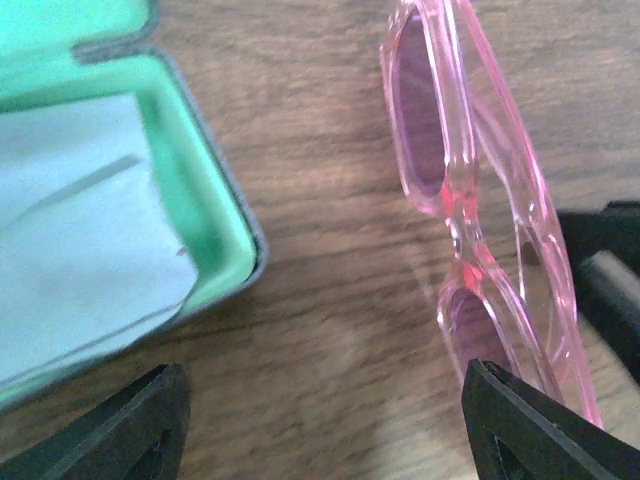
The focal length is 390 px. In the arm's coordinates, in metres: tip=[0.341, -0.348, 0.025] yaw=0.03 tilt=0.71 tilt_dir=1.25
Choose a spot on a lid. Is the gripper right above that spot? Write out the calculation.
Lid: at (34, 24)
Where the gripper would land: (312, 380)
Offset right in the image ≈ -0.068 m
Offset up in the image ≈ 0.076 m
Image right, in the arm's axes = (cos(yaw), sin(yaw)) = (cos(0.03), sin(0.03)) = (1.000, 0.030)
Image up, in the arm's axes = (-sin(yaw), cos(yaw)) = (-0.030, 1.000)
Move = offset right × image right + offset up × image up = -0.068 × (1.000, 0.030) + 0.076 × (-0.030, 1.000) = (-0.070, 0.074) m
New position = tip + move = (0.341, -0.348) + (-0.070, 0.074) = (0.271, -0.274) m
Distance to move = √((-0.070)² + 0.074²) = 0.102 m
Lined up (within 0.02 m)? 0.102 ≥ 0.02, so no
